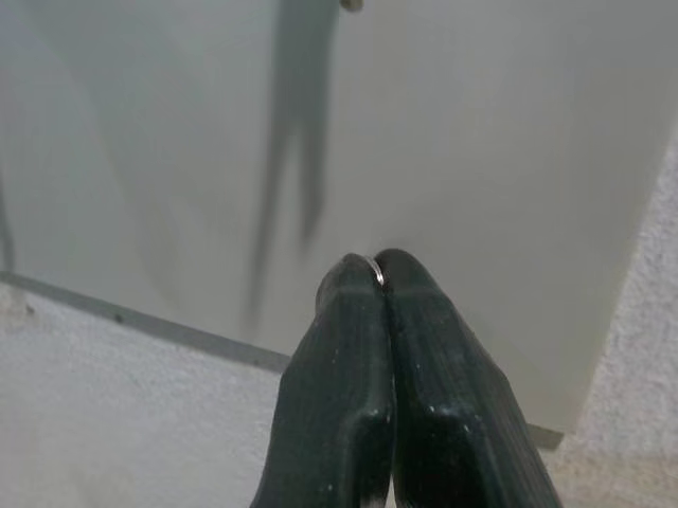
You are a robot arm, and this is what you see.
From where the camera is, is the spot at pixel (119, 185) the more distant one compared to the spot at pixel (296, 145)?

yes

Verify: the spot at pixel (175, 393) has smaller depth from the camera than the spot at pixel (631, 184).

no

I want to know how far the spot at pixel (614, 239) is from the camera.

85 mm

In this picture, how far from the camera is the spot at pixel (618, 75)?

75 mm

